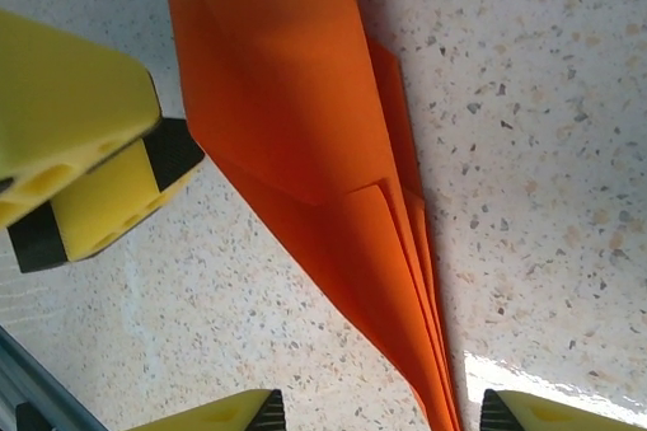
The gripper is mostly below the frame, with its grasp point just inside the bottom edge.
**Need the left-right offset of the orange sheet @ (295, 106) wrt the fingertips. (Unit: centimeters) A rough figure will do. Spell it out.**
Left three centimetres.

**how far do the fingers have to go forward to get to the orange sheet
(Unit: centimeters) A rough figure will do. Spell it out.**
Twelve centimetres.

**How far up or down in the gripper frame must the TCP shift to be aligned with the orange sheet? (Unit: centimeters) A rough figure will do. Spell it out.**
Up three centimetres.

